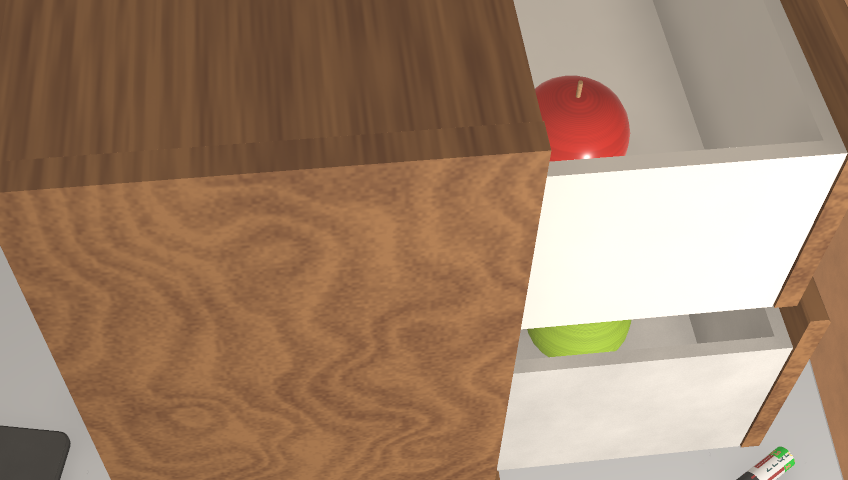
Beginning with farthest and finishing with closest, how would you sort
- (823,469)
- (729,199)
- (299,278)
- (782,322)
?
(823,469) > (782,322) > (729,199) > (299,278)

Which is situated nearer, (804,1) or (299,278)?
(299,278)

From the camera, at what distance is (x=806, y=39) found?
1.695 ft

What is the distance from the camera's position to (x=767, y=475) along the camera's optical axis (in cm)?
88.2

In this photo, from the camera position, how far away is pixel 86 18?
1.509 feet

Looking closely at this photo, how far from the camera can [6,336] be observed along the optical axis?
3.154 ft

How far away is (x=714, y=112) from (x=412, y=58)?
235 mm

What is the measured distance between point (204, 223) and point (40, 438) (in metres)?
0.538

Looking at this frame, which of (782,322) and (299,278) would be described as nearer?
(299,278)

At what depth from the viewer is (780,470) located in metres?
0.887

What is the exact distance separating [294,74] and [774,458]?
1.970 feet

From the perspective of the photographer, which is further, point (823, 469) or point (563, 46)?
point (823, 469)

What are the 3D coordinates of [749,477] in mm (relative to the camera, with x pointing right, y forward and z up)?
(252, 880, -184)

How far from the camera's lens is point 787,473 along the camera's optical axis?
0.903 meters

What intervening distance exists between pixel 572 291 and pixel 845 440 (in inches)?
35.80

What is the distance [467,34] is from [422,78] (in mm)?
31

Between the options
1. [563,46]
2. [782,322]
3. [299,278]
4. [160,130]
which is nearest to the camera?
[160,130]

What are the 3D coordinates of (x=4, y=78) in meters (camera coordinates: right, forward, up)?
(-0.162, 0.439, 0.062)

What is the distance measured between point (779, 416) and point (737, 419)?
0.885 feet

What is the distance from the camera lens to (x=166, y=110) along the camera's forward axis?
43.1cm

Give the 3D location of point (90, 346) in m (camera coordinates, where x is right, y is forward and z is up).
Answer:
(-0.145, 0.493, -0.046)

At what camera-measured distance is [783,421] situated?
0.930 meters

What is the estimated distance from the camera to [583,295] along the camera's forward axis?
0.552 m
